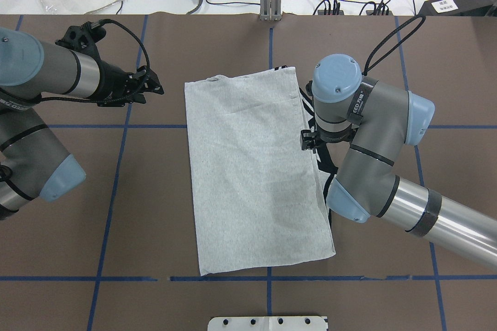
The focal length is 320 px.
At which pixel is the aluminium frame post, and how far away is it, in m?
(269, 10), 0.993 m
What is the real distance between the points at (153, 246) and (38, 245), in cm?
27.2
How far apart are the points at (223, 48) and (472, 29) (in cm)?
79.6
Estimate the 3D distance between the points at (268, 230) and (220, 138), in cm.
28.6
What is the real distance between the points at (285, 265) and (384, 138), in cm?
41.4
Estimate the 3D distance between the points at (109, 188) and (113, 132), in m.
0.16
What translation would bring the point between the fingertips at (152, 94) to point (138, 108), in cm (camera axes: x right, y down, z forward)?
-10.9, 0.0, 17.4
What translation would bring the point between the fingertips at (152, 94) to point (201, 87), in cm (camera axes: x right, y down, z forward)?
6.8, -6.2, 18.6
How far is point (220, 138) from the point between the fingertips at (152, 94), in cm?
21.1
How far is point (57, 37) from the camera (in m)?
0.99
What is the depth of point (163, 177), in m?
0.84
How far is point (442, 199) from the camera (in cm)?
49.4
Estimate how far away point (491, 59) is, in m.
0.99
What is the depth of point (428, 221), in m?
0.48
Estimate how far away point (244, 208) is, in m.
0.81
